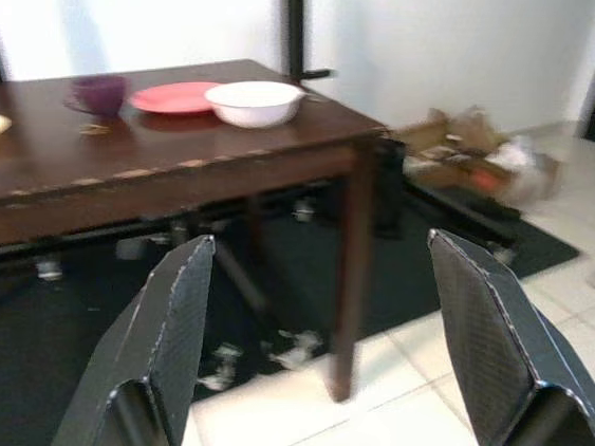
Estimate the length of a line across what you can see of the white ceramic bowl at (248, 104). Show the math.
Physical size ≈ 13.2 cm
Edges: (211, 104), (297, 104)
Size in pixels = 297 − 211 = 86 px
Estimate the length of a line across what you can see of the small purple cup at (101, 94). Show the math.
Physical size ≈ 8.3 cm
Edges: (71, 89), (124, 98)
Size in pixels = √((124 − 71)² + (98 − 89)²) = 54 px
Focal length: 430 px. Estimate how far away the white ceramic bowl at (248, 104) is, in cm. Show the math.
Depth = focal length × physical size / size in pixels = 430 × 13.2 / 86 = 66.0 cm
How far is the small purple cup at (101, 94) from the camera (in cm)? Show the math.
Depth = focal length × physical size / size in pixels = 430 × 8.3 / 54 = 66.1 cm
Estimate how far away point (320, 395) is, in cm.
93.8
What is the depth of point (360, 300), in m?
0.786
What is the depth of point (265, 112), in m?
0.640
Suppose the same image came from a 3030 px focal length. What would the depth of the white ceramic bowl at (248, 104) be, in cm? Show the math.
Depth = focal length × physical size / size in pixels = 3030 × 13.2 / 86 = 465.1 cm
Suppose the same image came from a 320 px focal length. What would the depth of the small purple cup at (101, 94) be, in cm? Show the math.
Depth = focal length × physical size / size in pixels = 320 × 8.3 / 54 = 49.2 cm
